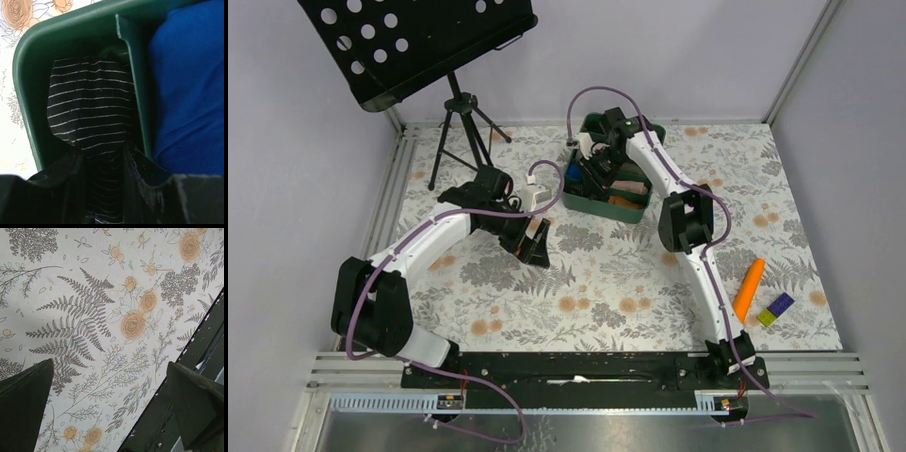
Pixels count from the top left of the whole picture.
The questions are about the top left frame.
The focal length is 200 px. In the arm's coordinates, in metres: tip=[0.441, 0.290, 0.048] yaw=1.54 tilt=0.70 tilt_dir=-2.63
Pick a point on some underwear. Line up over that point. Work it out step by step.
Underwear: pixel (90, 100)
Going straight down, the gripper lands at: (124, 121)
Gap right in the image ≈ 0.006 m, after correcting for the viewing angle (in raw pixels, the point is left of the landing spot)
Gap up in the image ≈ 0.036 m
Image right, in the arm's axes = (cos(yaw), sin(yaw)) = (cos(1.54), sin(1.54)) = (0.031, 1.000)
Image up, in the arm's axes = (-sin(yaw), cos(yaw)) = (-1.000, 0.031)
Move = gap right × image right + gap up × image up = 0.006 × (0.031, 1.000) + 0.036 × (-1.000, 0.031) = (-0.036, 0.007) m
Target = tip + move = (0.441, 0.290) + (-0.036, 0.007) = (0.405, 0.297) m
Length of the move = √((-0.036)² + 0.007²) = 0.037 m
Lined up before moving (within 0.02 m)? 0.037 ≥ 0.02, so no
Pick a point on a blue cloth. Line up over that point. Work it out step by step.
Blue cloth: pixel (205, 84)
Going straight down, the gripper lands at: (124, 121)
Gap right in the image ≈ 0.062 m
Gap up in the image ≈ 0.047 m
Image right, in the arm's axes = (cos(yaw), sin(yaw)) = (cos(1.54), sin(1.54)) = (0.031, 1.000)
Image up, in the arm's axes = (-sin(yaw), cos(yaw)) = (-1.000, 0.031)
Move = gap right × image right + gap up × image up = 0.062 × (0.031, 1.000) + 0.047 × (-1.000, 0.031) = (-0.045, 0.063) m
Target = tip + move = (0.441, 0.290) + (-0.045, 0.063) = (0.396, 0.353) m
Length of the move = √((-0.045)² + 0.063²) = 0.077 m
Lined up before moving (within 0.02 m)? 0.077 ≥ 0.02, so no
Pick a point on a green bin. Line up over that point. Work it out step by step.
Green bin: pixel (27, 70)
Going straight down, the gripper lands at: (124, 121)
Gap right in the image ≈ -0.028 m
Gap up in the image ≈ 0.052 m
Image right, in the arm's axes = (cos(yaw), sin(yaw)) = (cos(1.54), sin(1.54)) = (0.031, 1.000)
Image up, in the arm's axes = (-sin(yaw), cos(yaw)) = (-1.000, 0.031)
Move = gap right × image right + gap up × image up = -0.028 × (0.031, 1.000) + 0.052 × (-1.000, 0.031) = (-0.053, -0.026) m
Target = tip + move = (0.441, 0.290) + (-0.053, -0.026) = (0.388, 0.264) m
Length of the move = √((-0.053)² + (-0.026)²) = 0.059 m
Lined up before moving (within 0.02 m)? 0.059 ≥ 0.02, so no
